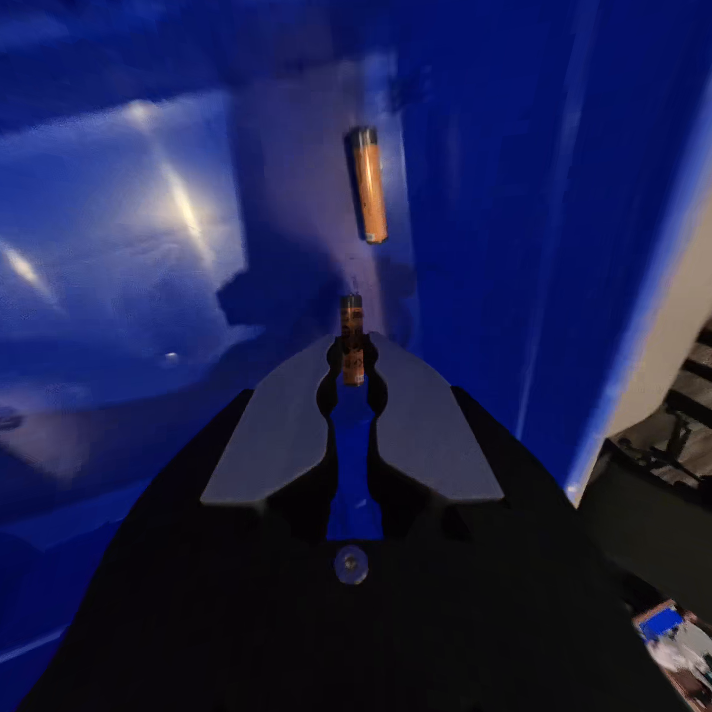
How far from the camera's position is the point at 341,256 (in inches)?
5.69

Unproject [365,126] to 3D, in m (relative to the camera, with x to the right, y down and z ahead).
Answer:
(0.004, -0.092, 0.120)

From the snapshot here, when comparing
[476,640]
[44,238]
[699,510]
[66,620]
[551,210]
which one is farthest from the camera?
[699,510]

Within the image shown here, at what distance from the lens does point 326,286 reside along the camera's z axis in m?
0.150

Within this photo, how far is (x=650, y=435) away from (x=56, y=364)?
329.3 cm

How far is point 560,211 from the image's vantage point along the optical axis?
0.271ft

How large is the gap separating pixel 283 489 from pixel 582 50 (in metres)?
0.115

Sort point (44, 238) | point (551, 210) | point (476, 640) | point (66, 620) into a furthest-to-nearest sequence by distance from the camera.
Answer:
point (66, 620)
point (44, 238)
point (551, 210)
point (476, 640)

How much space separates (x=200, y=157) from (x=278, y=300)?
0.062 metres

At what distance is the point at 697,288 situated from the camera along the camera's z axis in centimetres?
25.3

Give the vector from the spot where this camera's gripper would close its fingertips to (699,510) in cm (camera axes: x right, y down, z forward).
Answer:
(72.7, 33.4, 48.6)

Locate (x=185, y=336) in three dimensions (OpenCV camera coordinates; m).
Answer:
(-0.080, -0.009, 0.141)

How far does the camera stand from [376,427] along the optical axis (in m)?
0.082

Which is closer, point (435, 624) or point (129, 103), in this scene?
point (435, 624)

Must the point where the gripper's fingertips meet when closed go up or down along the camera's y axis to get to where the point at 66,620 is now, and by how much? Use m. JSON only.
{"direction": "down", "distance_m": 0.140}

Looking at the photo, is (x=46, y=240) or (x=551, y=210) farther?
(x=46, y=240)

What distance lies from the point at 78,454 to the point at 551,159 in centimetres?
23.4

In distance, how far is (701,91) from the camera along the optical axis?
0.173ft

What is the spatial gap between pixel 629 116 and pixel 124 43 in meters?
0.110

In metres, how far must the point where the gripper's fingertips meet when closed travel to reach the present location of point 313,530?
0.100

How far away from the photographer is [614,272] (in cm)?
7.6

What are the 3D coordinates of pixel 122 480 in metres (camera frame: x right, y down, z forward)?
(-0.135, 0.071, 0.172)

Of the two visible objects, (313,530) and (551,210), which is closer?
(551,210)

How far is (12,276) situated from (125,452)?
9.8 centimetres

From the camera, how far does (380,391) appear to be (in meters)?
0.100

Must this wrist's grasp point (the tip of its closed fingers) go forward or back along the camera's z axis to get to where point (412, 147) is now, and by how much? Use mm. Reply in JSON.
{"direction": "back", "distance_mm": 21}

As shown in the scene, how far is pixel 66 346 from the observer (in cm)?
12.7
